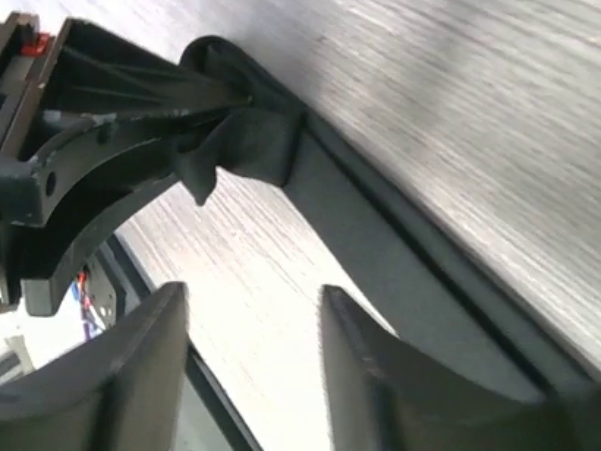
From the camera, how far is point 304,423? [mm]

approx. 293 mm

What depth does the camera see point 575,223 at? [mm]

approx. 155 mm

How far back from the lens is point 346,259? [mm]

approx. 226 mm

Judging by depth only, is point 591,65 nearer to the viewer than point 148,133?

yes

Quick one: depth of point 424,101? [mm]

approx. 184 mm

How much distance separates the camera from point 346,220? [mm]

approx. 220 mm

